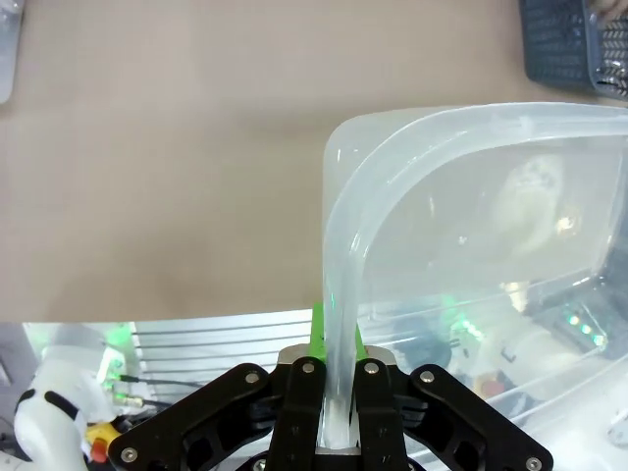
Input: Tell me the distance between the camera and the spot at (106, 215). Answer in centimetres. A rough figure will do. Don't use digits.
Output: Thirty-six centimetres.
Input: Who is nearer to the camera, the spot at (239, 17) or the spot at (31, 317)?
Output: The spot at (239, 17).
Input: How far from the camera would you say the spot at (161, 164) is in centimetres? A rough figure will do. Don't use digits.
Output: Thirty-five centimetres.
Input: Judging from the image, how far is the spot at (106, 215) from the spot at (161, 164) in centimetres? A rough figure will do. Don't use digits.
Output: Nine centimetres.
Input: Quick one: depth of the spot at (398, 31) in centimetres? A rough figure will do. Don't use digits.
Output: Thirty-six centimetres.
